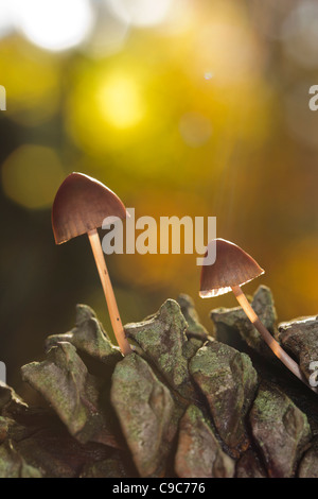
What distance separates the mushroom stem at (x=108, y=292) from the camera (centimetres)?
6.6 centimeters
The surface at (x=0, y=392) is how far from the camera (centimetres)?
6.4 centimeters
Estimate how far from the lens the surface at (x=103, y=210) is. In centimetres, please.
6.2 centimeters
